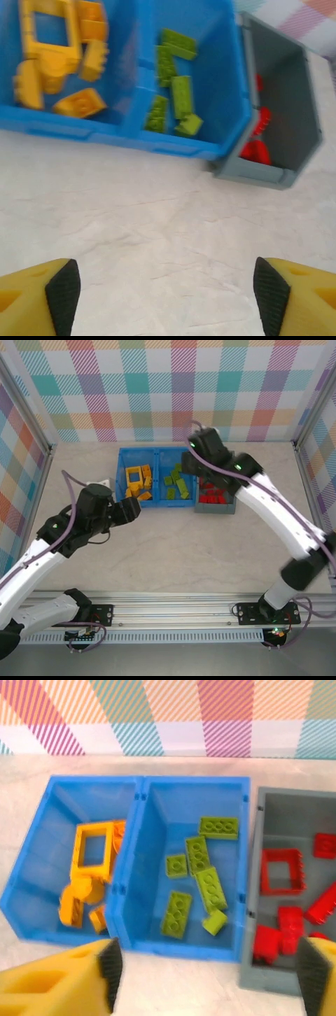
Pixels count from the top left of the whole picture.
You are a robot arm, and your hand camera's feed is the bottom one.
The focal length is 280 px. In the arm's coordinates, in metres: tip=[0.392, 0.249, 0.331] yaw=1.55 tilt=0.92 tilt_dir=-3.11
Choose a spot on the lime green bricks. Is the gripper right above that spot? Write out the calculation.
Lime green bricks: pixel (208, 885)
Spot straight below the gripper: (224, 976)
Error right in the image ~ -0.019 m
Error up in the image ~ 0.121 m
Image right, in the arm's axes = (cos(yaw), sin(yaw)) = (cos(1.55), sin(1.55)) = (0.021, 1.000)
Image up, in the arm's axes = (-sin(yaw), cos(yaw)) = (-1.000, 0.021)
Move = error right * image right + error up * image up = -0.019 * (0.021, 1.000) + 0.121 * (-1.000, 0.021) = (-0.121, -0.016) m
New position = tip + move = (0.392, 0.249) + (-0.121, -0.016) = (0.271, 0.233) m
Distance to move = sqrt((-0.121)**2 + (-0.016)**2) = 0.122 m
Lined up (within 0.02 m)? 0.122 >= 0.02, so no
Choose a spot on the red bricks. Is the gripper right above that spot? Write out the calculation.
Red bricks: pixel (292, 920)
Spot straight below the gripper: (224, 976)
Error right in the image ~ 0.097 m
Error up in the image ~ 0.068 m
Image right, in the arm's axes = (cos(yaw), sin(yaw)) = (cos(1.55), sin(1.55)) = (0.021, 1.000)
Image up, in the arm's axes = (-sin(yaw), cos(yaw)) = (-1.000, 0.021)
Move = error right * image right + error up * image up = 0.097 * (0.021, 1.000) + 0.068 * (-1.000, 0.021) = (-0.066, 0.098) m
New position = tip + move = (0.392, 0.249) + (-0.066, 0.098) = (0.326, 0.347) m
Distance to move = sqrt((-0.066)**2 + 0.098**2) = 0.118 m
Lined up (within 0.02 m)? 0.118 >= 0.02, so no
